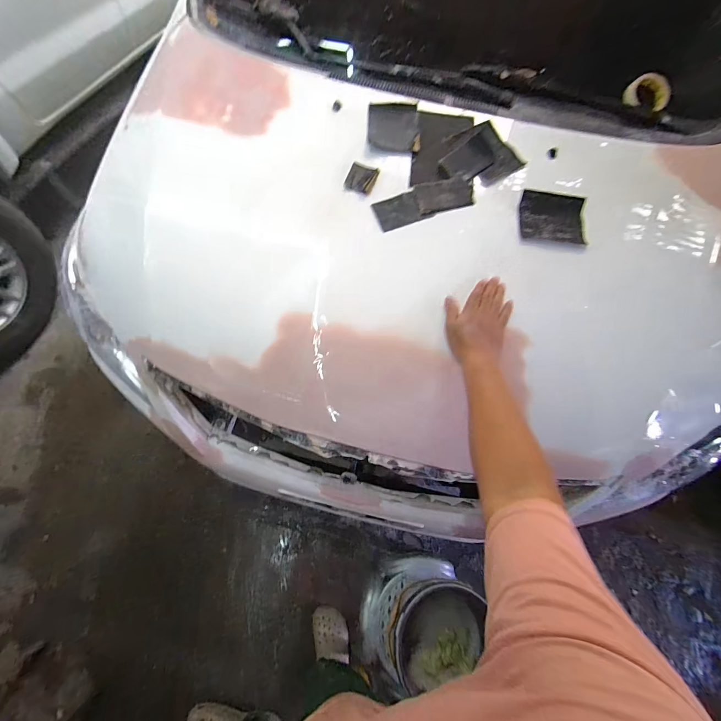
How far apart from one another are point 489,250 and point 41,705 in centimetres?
186.9

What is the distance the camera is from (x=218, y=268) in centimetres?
68.1

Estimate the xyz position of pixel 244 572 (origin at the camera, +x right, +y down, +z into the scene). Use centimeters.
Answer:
(-44.6, 81.4, 131.3)

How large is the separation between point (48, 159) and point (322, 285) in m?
2.051

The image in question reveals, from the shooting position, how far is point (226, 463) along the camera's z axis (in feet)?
2.794

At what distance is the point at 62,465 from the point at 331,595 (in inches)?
48.90

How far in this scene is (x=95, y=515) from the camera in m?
1.368

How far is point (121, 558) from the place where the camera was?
1.302 metres

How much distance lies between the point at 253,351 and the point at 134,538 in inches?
46.91

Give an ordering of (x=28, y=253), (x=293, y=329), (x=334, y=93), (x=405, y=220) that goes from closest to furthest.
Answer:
(x=293, y=329) → (x=405, y=220) → (x=334, y=93) → (x=28, y=253)

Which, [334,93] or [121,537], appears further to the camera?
[121,537]

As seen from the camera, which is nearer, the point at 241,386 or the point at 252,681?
the point at 241,386

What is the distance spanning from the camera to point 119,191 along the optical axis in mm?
740

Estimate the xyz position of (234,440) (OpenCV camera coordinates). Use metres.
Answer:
(-0.314, 0.199, 0.853)

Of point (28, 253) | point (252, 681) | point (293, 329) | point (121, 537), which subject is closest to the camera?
point (293, 329)

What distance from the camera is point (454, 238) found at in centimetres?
69.3

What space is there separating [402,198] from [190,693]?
5.385 feet

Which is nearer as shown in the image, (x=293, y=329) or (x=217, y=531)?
(x=293, y=329)

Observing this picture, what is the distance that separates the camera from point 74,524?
1347 mm

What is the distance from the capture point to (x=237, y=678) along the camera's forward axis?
1.154 metres

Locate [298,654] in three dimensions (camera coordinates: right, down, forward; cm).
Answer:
(-21.7, 101.8, 118.3)

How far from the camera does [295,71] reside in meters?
0.843

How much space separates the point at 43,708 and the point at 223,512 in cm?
72.3
